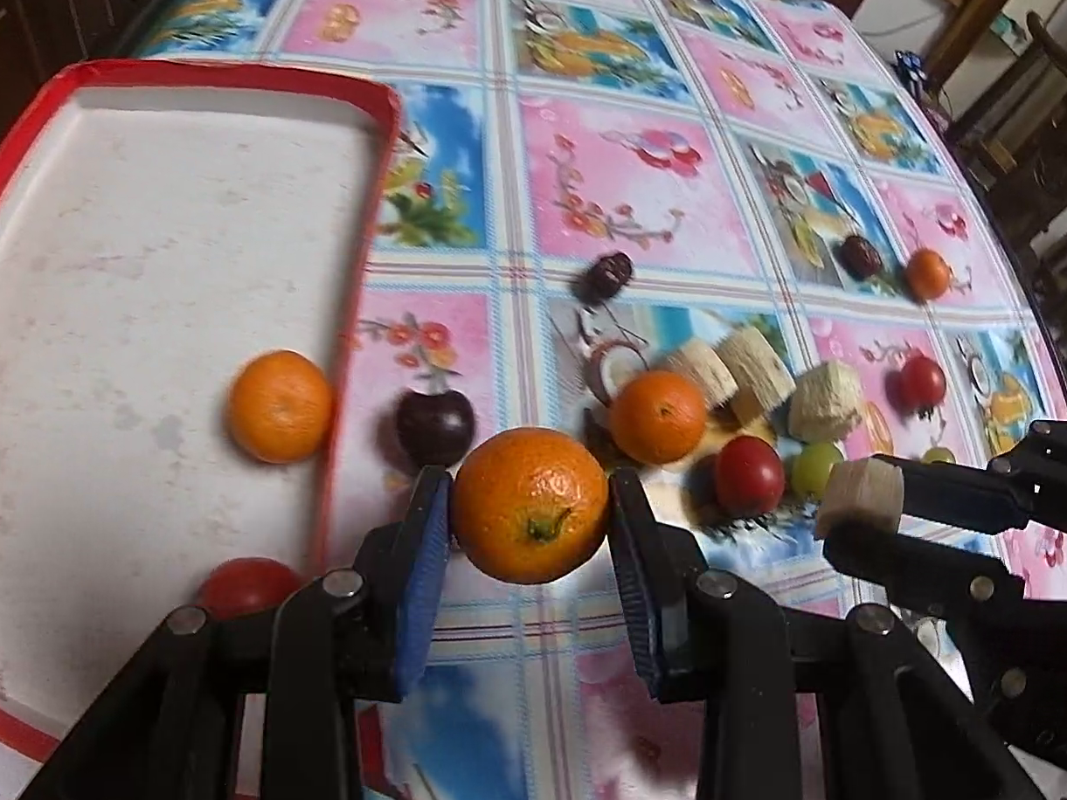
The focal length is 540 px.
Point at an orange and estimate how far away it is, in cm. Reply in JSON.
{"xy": [528, 510], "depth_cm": 10.2}
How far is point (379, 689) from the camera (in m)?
0.064
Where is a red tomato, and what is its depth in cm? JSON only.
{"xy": [246, 585], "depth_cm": 12.4}
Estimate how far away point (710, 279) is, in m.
0.256
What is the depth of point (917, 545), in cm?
10.7
